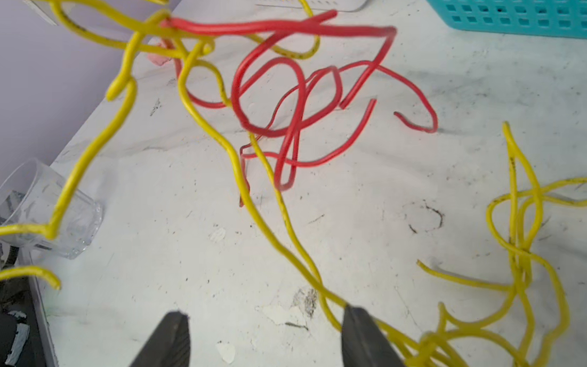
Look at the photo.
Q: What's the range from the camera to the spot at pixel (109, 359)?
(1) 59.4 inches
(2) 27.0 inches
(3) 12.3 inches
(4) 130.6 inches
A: 3
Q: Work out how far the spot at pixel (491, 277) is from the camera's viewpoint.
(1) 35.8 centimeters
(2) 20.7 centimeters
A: 2
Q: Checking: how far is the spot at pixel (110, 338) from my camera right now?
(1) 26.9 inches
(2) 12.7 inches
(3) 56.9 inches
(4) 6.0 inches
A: 2
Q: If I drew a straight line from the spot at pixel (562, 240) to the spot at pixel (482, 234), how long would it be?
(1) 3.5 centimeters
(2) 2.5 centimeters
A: 1
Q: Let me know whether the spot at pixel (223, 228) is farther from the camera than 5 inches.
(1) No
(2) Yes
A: 2
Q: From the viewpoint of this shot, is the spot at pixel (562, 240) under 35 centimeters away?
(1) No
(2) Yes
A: 2
